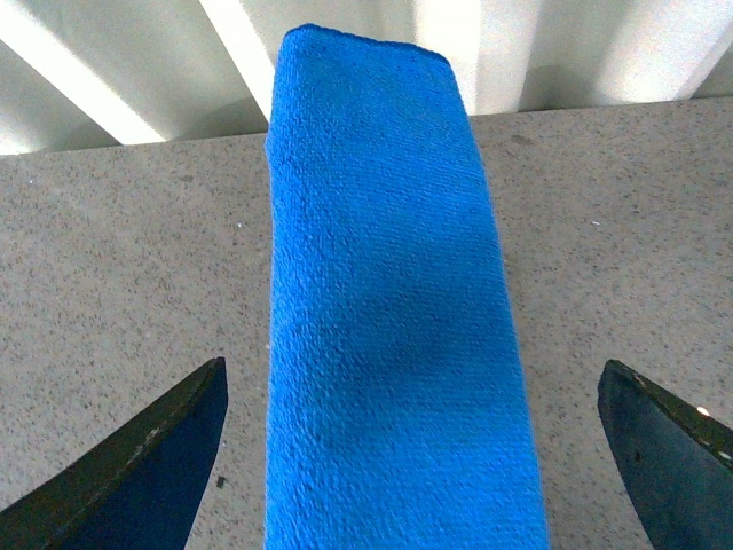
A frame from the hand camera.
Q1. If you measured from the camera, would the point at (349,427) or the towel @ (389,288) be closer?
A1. point at (349,427)

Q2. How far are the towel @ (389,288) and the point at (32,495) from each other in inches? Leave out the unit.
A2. 4.8

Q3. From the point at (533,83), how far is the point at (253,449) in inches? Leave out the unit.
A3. 13.6

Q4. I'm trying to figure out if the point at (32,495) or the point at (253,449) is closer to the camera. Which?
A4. point at (32,495)

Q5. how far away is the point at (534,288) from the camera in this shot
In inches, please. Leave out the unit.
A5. 12.2

